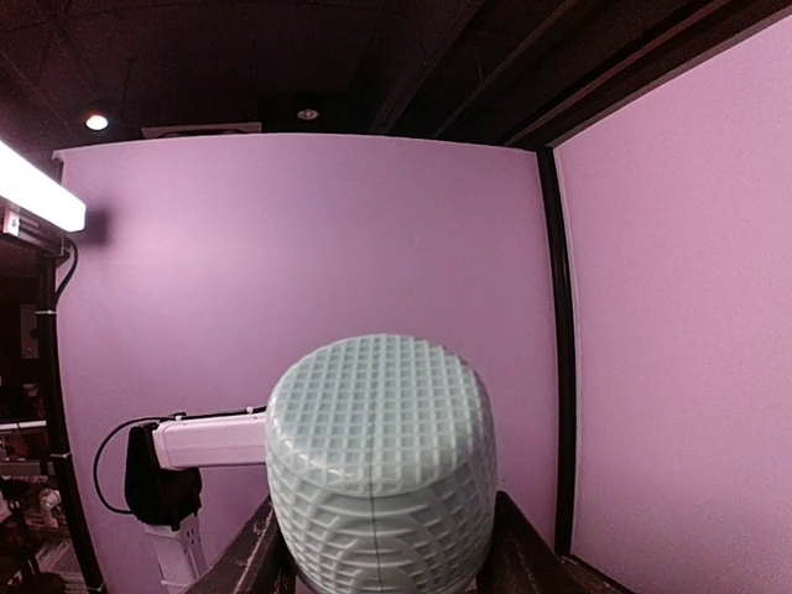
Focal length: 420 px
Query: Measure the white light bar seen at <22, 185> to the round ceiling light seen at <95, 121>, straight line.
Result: around 2742 mm
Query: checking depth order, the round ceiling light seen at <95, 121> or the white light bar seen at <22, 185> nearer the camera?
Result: the white light bar
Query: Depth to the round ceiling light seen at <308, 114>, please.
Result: around 3181 mm
